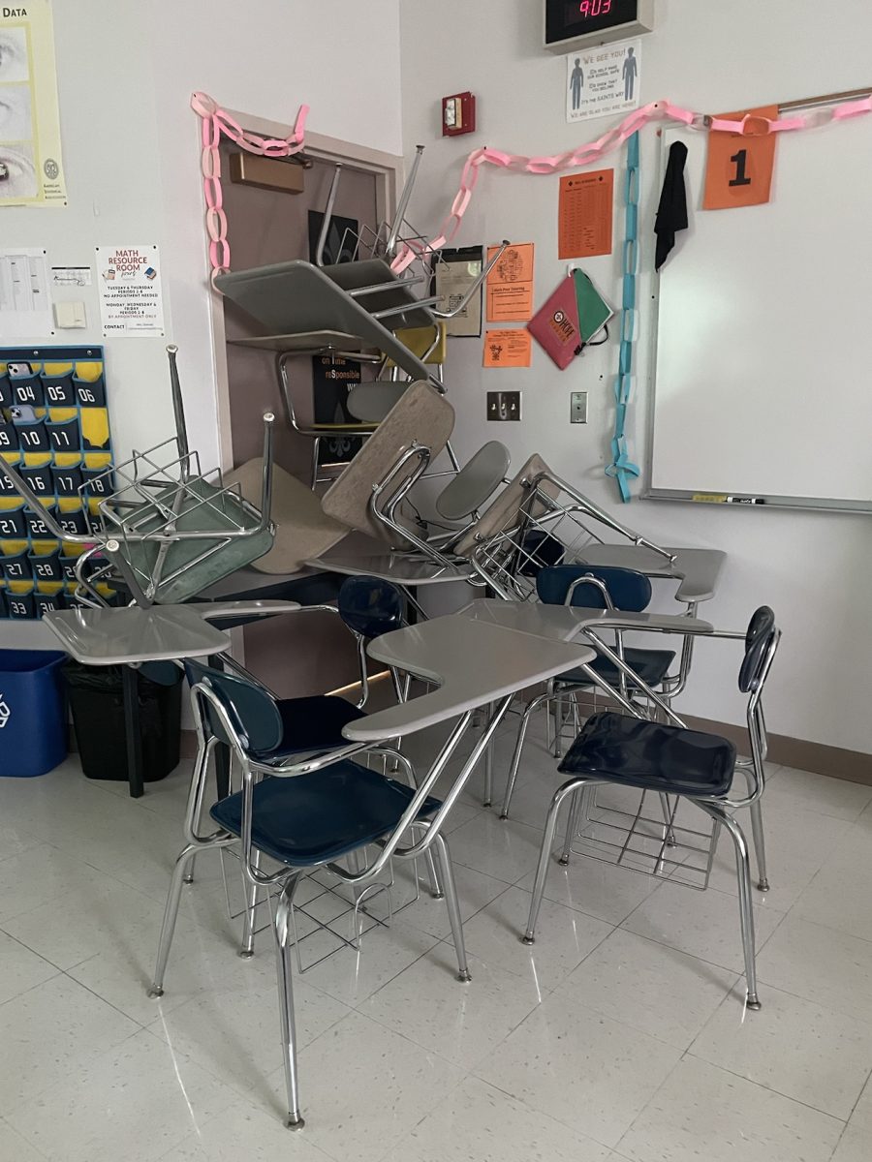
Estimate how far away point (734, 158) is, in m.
2.947
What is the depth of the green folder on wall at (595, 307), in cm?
337.7
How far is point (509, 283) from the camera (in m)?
3.590
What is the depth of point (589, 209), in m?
3.336
